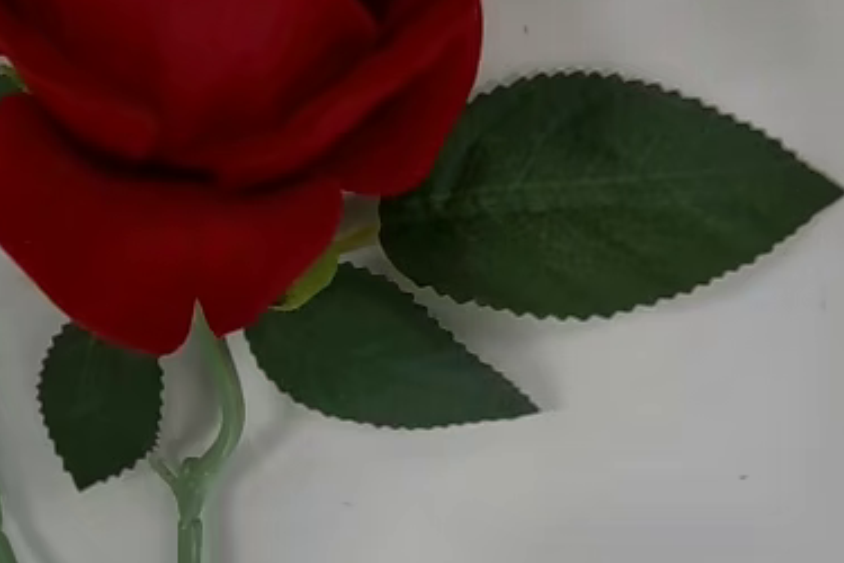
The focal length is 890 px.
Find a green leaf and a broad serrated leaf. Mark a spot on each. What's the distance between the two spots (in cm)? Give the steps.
Green leaf: pixel (561, 194), depth ≈ 14.8 cm
Broad serrated leaf: pixel (97, 408), depth ≈ 18.9 cm
Gap across the image ≈ 9.8 cm
Depth gap = 18.9 - 14.8 = 4.1 cm
Distance = sqrt(gap across the image^2 + depth gap^2) = sqrt(9.8^2 + 4.1^2) = 10.6 cm
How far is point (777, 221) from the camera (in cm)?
14.6
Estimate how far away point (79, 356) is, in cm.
18.6
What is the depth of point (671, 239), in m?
0.148
